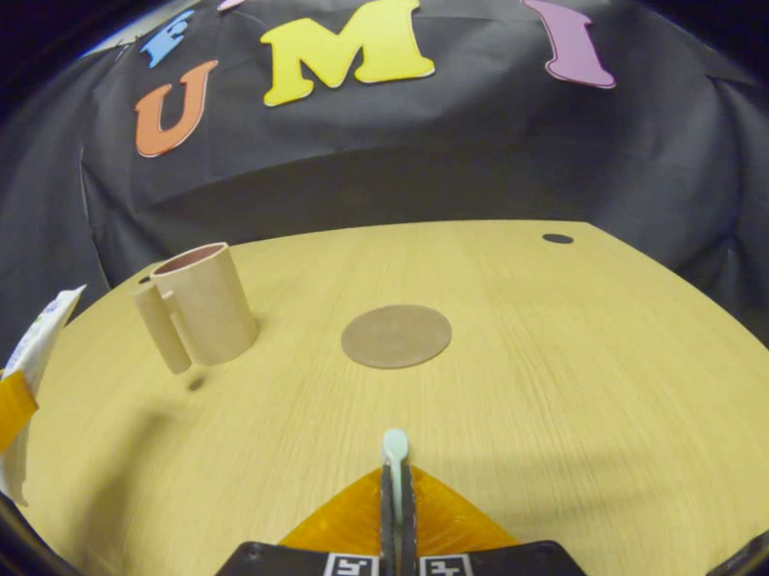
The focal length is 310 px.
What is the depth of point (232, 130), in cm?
47.7
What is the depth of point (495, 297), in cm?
29.9
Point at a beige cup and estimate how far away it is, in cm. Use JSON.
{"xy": [206, 304], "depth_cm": 21.0}
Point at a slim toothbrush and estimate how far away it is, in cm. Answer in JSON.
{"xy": [394, 448], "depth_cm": 15.0}
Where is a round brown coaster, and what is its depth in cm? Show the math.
Position in the image: (396, 336)
Endpoints: (341, 336), (451, 336)
Size in the image = 451 - 341 = 110 px
Actual size: about 9.0 cm
Depth = focal length * actual size / size in the image = 310 * 9.0 / 110 = 25.4 cm
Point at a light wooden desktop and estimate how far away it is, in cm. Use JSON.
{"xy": [574, 384], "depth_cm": 18.5}
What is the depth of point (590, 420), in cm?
15.8
